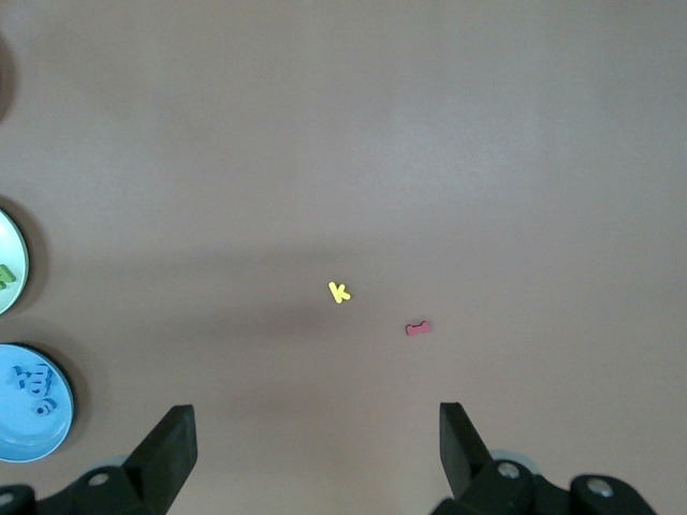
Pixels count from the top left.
Along the camera's viewing axis, the spot at pixel (x=517, y=395) is 0.623 metres out.
The spot at pixel (x=172, y=458) has a depth from the camera of 0.128 metres.
The spot at pixel (x=245, y=178) has a depth from the camera of 0.601 metres.
The distance between the camera and the spot at pixel (x=365, y=383) comes out to 0.635 metres.
The spot at pixel (x=433, y=437) lies at roughly 0.641 metres from the camera.
Between the spot at pixel (x=172, y=458) and the spot at pixel (x=245, y=178), the distance is 0.513 metres.
In camera coordinates, the spot at pixel (x=317, y=339) has a depth of 0.629 metres.
